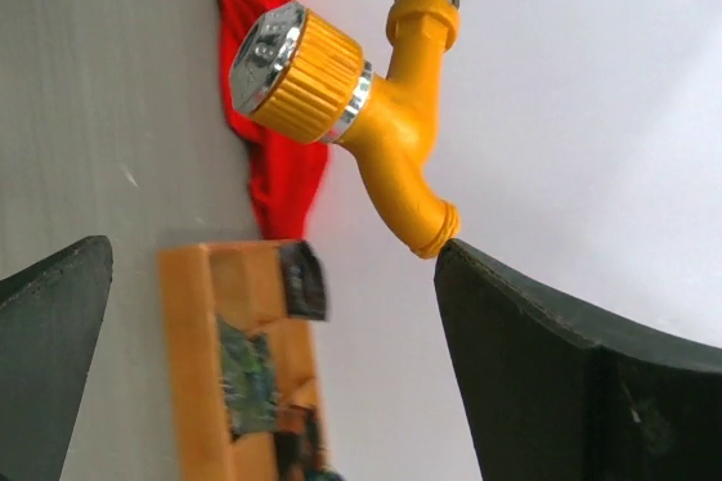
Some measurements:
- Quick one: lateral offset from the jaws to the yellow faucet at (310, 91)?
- 0.012 m right.
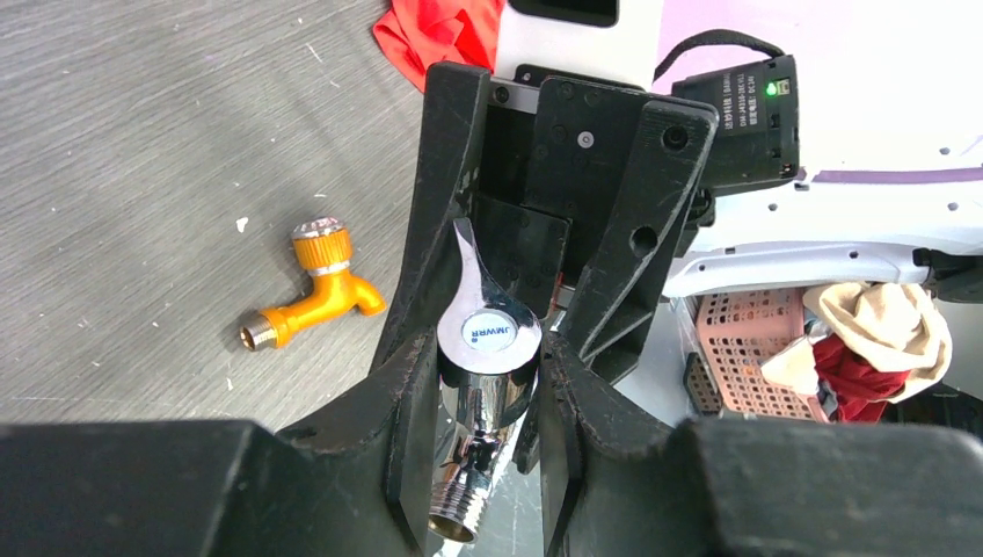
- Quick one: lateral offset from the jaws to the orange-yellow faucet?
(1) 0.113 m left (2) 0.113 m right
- (1)
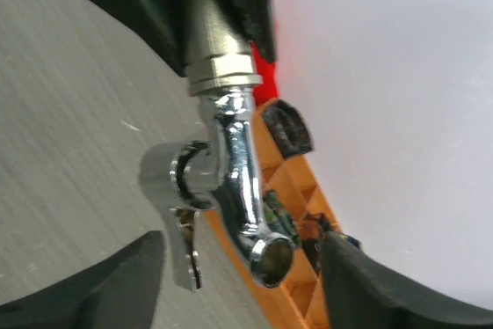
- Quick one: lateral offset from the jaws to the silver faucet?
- 0.013 m left.
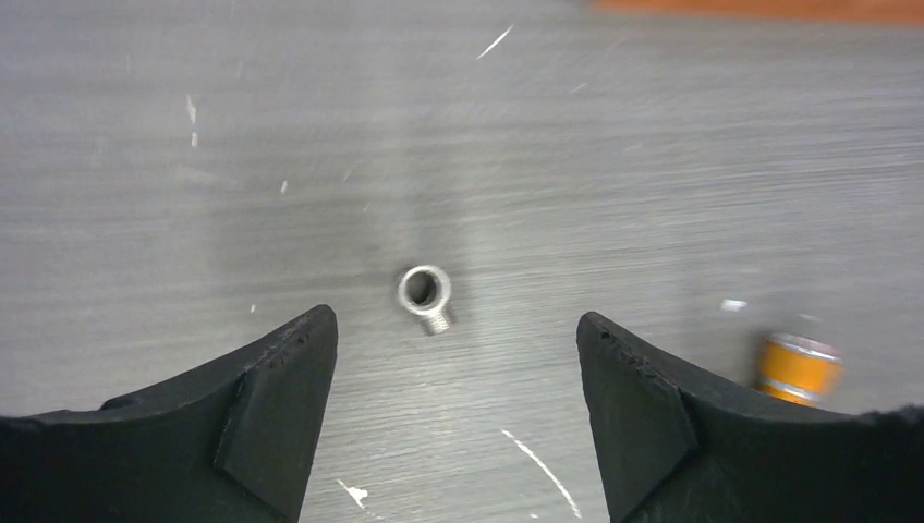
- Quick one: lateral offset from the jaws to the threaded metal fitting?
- 0.020 m left.
